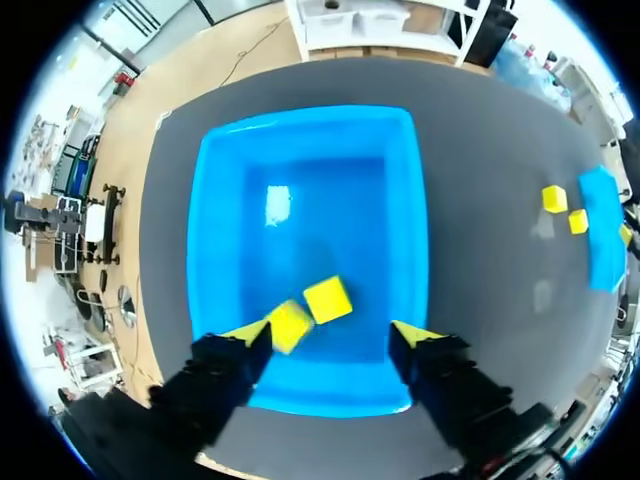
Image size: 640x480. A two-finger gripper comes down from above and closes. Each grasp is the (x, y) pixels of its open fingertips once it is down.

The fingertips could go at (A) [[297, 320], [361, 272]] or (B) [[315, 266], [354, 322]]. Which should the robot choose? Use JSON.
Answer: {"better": "B", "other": "blocked"}

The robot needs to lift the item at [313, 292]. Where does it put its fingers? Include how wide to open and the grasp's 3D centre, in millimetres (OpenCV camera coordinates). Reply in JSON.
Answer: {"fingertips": [[316, 258], [341, 335]], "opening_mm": 76, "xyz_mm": [-1, 49, 188]}

